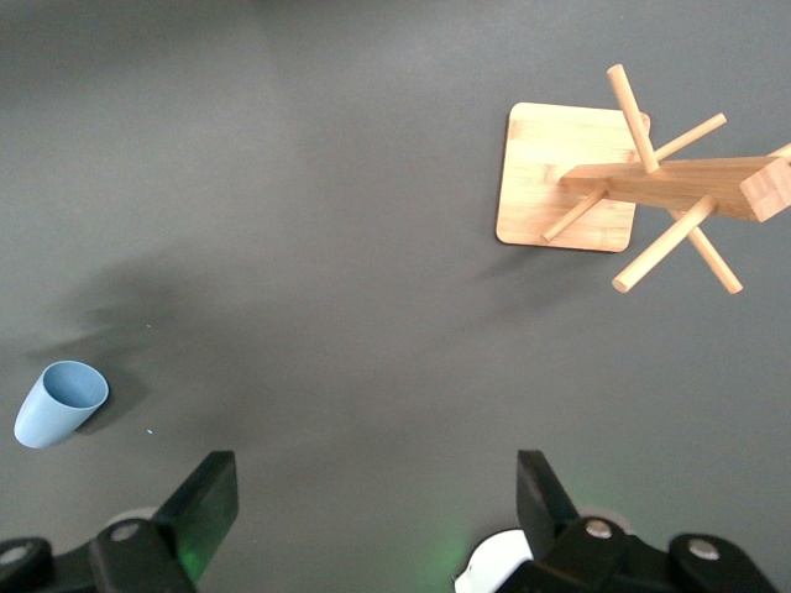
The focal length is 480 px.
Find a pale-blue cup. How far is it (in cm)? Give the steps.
Pixel: (61, 405)
Edges: (19, 441), (93, 367)
Span in the image = sqrt((93 - 19)**2 + (441 - 367)**2) = 105 px
Actual span ~ 13.5 cm
Depth = focal length * actual span / span in the image = 480 * 13.5 / 105 = 61.7 cm
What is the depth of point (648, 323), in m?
0.60
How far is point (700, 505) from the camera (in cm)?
66.1
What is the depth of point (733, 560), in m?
0.09
